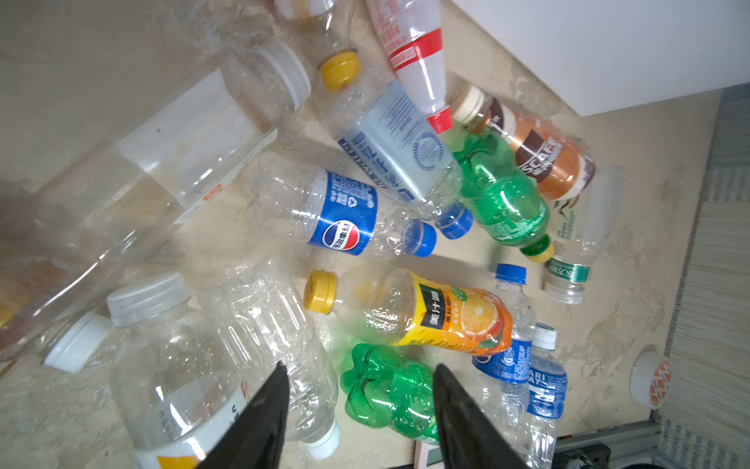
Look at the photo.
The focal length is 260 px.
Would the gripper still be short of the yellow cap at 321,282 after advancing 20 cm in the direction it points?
no
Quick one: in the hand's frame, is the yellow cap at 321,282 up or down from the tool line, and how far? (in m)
down 0.038 m
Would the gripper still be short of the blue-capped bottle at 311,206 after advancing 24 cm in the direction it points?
no
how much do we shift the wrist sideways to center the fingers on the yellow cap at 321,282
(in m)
left 0.032 m
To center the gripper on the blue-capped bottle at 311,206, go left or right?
left
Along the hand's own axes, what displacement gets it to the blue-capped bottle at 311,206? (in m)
left 0.035 m, up 0.022 m, forward 0.099 m
